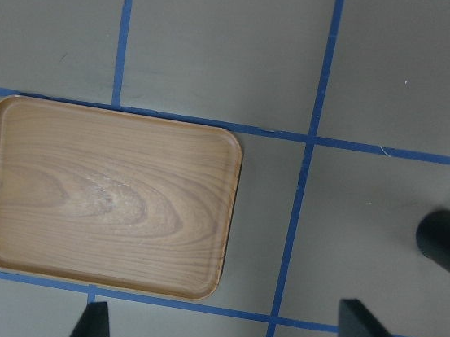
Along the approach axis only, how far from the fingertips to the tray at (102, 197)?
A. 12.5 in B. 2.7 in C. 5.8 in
A.
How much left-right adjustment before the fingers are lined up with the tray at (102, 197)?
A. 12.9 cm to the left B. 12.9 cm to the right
A.
